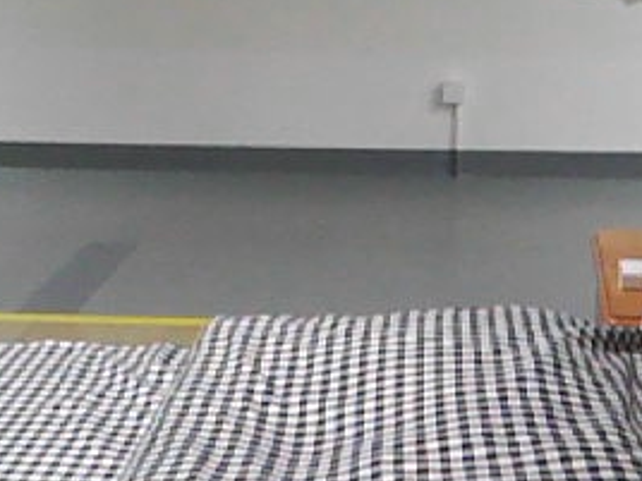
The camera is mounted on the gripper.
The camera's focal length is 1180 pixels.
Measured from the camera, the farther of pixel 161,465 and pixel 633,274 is pixel 633,274.
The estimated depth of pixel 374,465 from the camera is 1.05 meters.
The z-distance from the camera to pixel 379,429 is 1.12 meters.
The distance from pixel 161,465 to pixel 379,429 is 0.20 meters.
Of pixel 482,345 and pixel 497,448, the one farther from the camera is pixel 482,345.
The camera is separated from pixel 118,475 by 1.19 meters.
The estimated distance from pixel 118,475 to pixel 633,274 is 0.87 meters.
